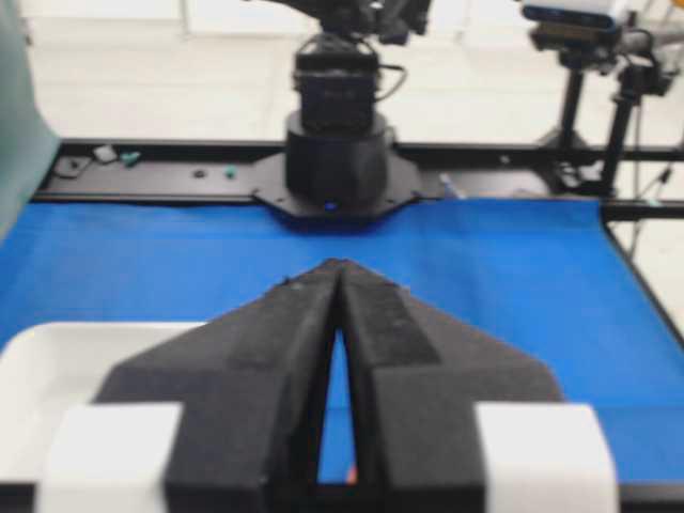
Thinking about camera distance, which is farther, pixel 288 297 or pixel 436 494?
pixel 288 297

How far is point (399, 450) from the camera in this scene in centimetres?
7.6

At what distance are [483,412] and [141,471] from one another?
3.9cm

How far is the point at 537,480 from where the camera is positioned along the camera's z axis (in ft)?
0.237

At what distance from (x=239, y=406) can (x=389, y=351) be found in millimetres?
27

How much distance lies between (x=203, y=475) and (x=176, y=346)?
0.101 feet

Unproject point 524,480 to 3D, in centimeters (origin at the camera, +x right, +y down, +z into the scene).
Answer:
(2.1, 2.4, 7.2)

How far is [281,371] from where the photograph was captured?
0.294 ft

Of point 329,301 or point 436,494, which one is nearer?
point 436,494

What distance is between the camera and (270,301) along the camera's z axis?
12.6 cm

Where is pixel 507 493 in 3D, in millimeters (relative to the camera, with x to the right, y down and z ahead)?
(19, 26, 72)

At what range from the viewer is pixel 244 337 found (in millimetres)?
106

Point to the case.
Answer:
(63, 364)

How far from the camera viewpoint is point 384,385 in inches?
3.36

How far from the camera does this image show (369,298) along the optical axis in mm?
127

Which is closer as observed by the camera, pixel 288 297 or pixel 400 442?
pixel 400 442

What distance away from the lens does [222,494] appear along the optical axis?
0.071 metres

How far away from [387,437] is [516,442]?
1.4 cm
